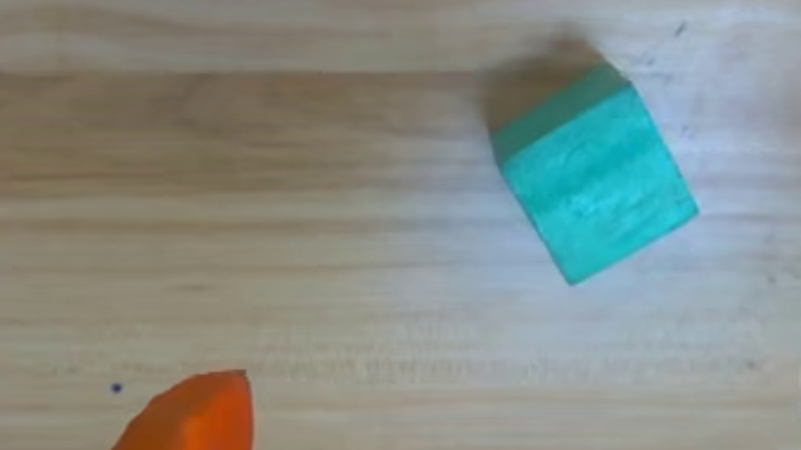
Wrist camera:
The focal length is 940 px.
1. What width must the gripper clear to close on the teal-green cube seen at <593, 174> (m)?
About 0.039 m
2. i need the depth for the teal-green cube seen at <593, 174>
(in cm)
About 24.2 cm
